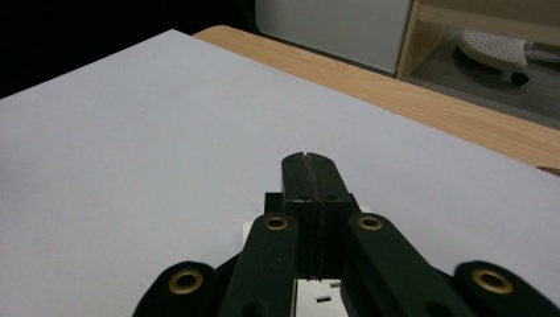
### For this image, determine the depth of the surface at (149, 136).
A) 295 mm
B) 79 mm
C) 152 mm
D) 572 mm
A

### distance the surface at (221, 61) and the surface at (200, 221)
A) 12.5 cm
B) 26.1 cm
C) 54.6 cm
B

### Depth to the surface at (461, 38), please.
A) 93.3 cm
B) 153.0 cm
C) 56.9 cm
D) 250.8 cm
B

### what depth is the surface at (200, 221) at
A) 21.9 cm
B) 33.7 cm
A

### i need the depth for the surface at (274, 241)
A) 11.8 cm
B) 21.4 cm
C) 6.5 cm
C

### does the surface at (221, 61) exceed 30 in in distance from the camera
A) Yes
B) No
B

